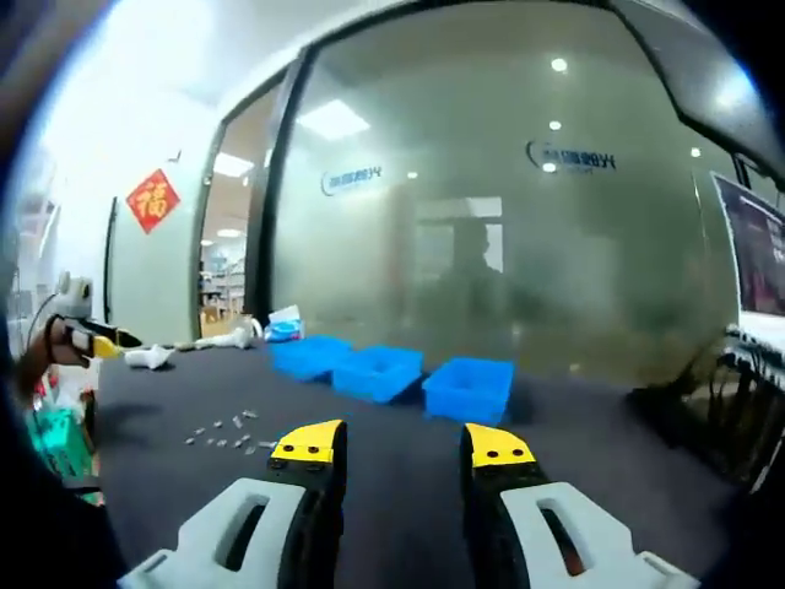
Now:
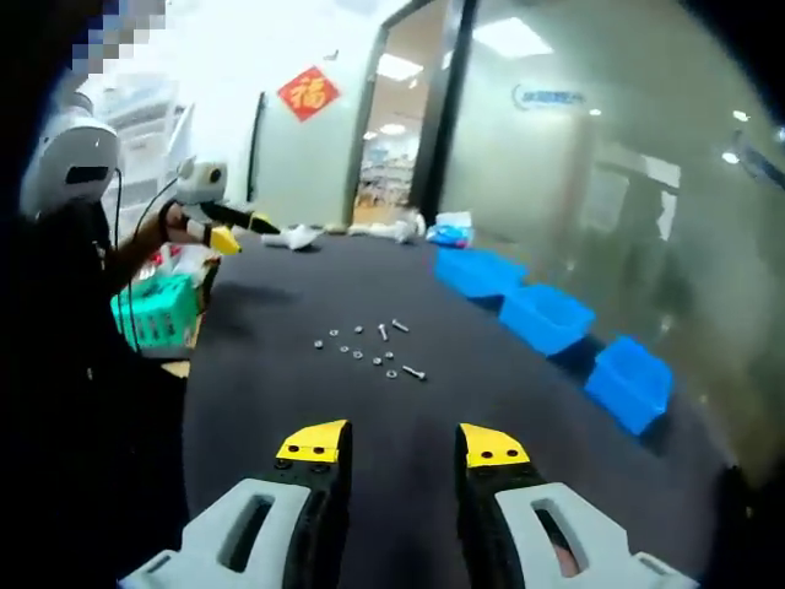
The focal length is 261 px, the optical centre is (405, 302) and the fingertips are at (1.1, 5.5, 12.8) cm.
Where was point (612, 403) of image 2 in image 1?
[458, 413]
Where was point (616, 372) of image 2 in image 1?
[452, 389]
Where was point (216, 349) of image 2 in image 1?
[115, 457]
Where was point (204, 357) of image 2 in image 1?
[110, 467]
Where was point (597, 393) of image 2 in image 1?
[440, 411]
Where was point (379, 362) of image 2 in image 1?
[239, 444]
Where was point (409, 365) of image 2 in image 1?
[263, 441]
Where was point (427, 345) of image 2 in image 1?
[277, 422]
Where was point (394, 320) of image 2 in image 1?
[244, 411]
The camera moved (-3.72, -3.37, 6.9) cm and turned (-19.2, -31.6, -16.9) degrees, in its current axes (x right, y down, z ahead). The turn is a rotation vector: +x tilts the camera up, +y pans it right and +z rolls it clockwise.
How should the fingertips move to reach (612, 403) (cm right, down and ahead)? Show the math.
In image 1: (458, 413)
Lens distortion: too large to triangulate
Estimated depth ≈ 22.5 cm
Right of the camera ≈ 25.3 cm
Down from the camera ≈ 12.3 cm
From the fingertips = (right, down, depth) − fingertips = (25.3, 12.3, 22.5) − (1.1, 5.5, 12.8) = (24.2, 6.8, 9.7) cm
Between the fingers? no
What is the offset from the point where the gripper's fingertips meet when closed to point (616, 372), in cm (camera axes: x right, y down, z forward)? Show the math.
In image 1: (452, 389)
Lens distortion: too large to triangulate
Estimated depth ≈ 22.6 cm
Right of the camera ≈ 25.1 cm
Down from the camera ≈ 8.3 cm
From the fingertips = (right, down, depth) − fingertips = (25.1, 8.3, 22.6) − (1.1, 5.5, 12.8) = (24.0, 2.8, 9.8) cm
Between the fingers? no
